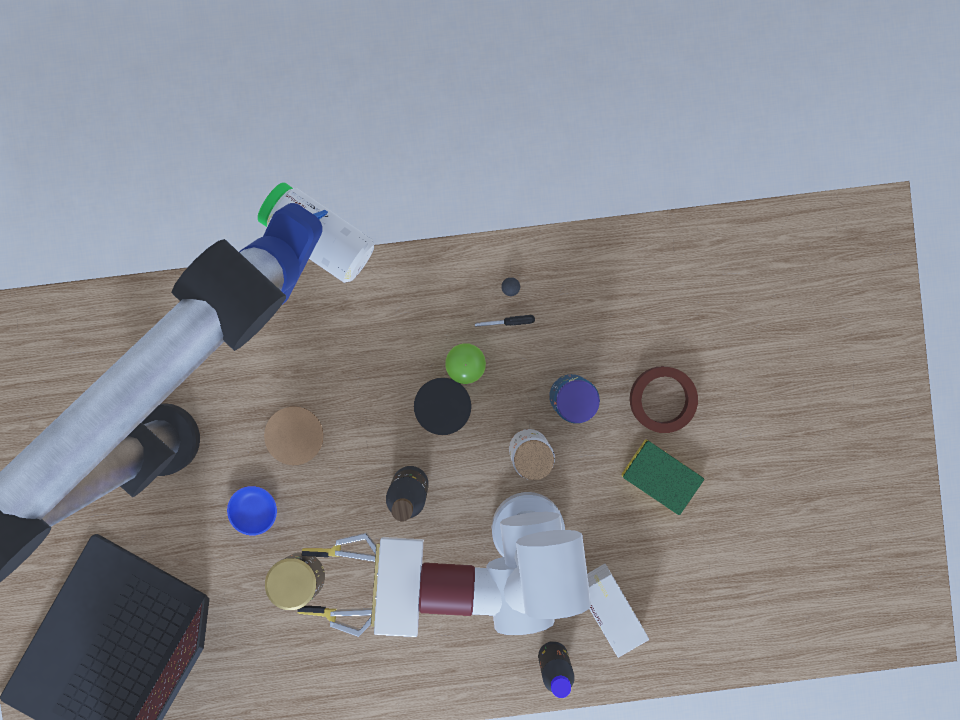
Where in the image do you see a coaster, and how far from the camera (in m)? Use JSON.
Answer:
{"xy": [293, 435], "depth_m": 1.725}

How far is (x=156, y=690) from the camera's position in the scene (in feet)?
5.52

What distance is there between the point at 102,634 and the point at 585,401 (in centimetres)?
87.3

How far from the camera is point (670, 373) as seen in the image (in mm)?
1709

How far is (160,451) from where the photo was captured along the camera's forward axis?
1524mm

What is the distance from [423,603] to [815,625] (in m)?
0.68

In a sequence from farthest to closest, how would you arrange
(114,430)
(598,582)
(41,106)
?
(41,106) → (598,582) → (114,430)

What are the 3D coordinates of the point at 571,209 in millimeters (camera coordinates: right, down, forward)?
(228, -376, 2643)

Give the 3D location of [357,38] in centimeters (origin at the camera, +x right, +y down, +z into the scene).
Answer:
(-30.2, -79.4, 261.5)

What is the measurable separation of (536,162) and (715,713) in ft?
4.83

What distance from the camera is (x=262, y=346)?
1721mm

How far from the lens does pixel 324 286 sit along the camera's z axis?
5.637 ft

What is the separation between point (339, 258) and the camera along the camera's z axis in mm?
1378

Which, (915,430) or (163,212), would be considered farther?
(163,212)

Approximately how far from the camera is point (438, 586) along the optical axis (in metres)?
1.54

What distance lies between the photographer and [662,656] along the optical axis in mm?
1756

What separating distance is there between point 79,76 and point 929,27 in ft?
6.92
